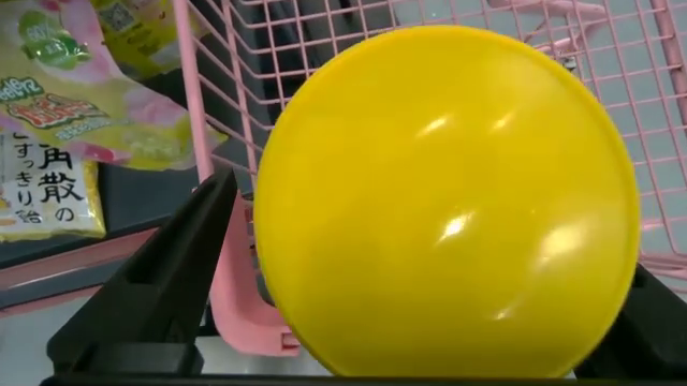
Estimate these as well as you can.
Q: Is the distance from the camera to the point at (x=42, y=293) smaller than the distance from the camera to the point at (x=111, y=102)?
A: No.
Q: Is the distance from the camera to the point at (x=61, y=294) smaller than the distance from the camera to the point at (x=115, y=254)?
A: No.
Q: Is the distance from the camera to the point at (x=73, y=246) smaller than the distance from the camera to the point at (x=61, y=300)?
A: Yes.
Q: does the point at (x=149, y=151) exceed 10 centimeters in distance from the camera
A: Yes.
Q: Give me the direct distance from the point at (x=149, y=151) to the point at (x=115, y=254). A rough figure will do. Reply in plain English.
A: roughly 17 centimeters
